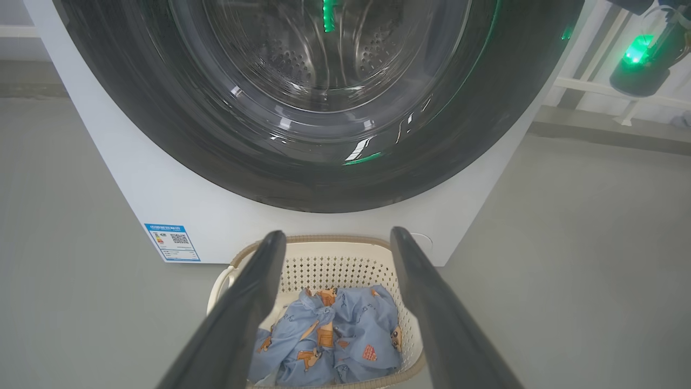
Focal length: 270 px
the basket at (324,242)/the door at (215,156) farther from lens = the basket
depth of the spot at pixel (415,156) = 34.0 cm
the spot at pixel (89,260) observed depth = 50.5 cm
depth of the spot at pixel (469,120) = 30.7 cm
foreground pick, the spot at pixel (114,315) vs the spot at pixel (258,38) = the spot at pixel (258,38)
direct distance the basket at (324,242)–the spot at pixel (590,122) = 142.9 cm
